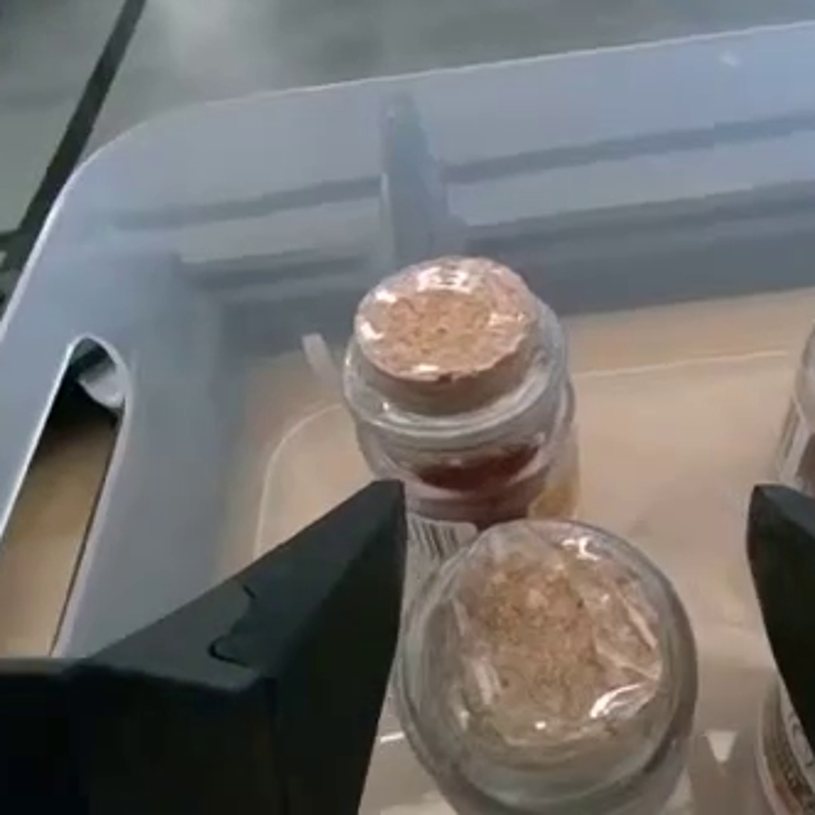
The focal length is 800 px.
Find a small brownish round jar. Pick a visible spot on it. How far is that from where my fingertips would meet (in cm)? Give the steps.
Where the fingertips would meet: pixel (559, 521), depth ≈ 11.0 cm
Small brownish round jar: pixel (455, 369), depth ≈ 12.4 cm
Ahead = object depth - fingertip depth = 12.4 - 11.0 = 1.4 cm
Right of the fingertips ≈ -1.5 cm
Down from the fingertips ≈ -2.1 cm
Straight-line distance = sqrt(ahead^2 + right^2 + down^2) = sqrt(1.4^2 + (-1.5)^2 + (-2.1)^2) = 2.9 cm
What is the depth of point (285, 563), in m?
0.08
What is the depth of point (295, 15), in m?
2.15
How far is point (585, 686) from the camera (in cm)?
9.4
